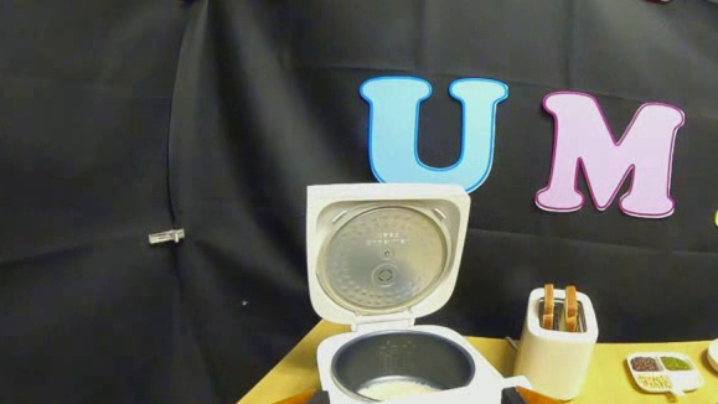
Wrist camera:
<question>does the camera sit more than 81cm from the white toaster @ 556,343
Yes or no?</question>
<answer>no</answer>
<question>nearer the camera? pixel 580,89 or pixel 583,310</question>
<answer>Pretty sure it's pixel 583,310.</answer>
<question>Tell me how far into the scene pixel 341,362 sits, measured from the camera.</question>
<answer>About 52.1cm from the camera.</answer>
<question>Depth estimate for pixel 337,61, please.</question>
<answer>I'd estimate 85.6cm.</answer>
